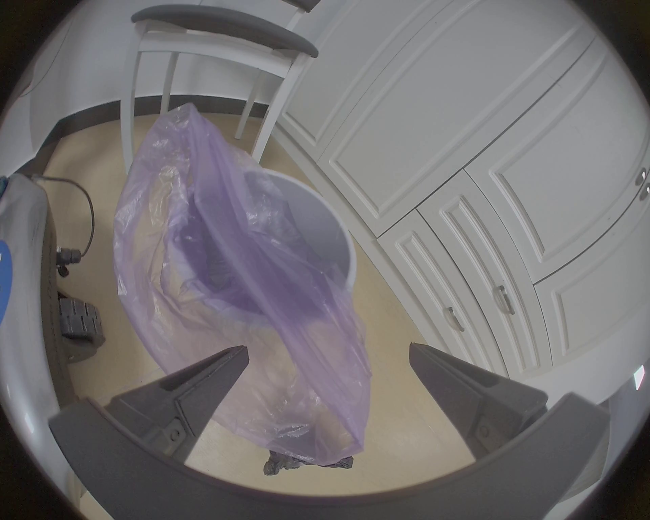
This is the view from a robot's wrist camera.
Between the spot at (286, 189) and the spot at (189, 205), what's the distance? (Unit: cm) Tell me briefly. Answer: Straight line: 16.2 centimetres.
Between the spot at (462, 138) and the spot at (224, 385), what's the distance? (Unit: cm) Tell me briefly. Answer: Straight line: 63.2 centimetres.
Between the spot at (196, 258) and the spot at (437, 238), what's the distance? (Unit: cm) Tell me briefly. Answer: Straight line: 58.1 centimetres.
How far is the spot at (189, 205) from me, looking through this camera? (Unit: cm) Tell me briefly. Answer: The camera is 13.0 centimetres from the spot at (189, 205).
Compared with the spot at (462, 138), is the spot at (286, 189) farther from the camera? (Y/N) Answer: N
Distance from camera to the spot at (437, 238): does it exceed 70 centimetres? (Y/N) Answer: N
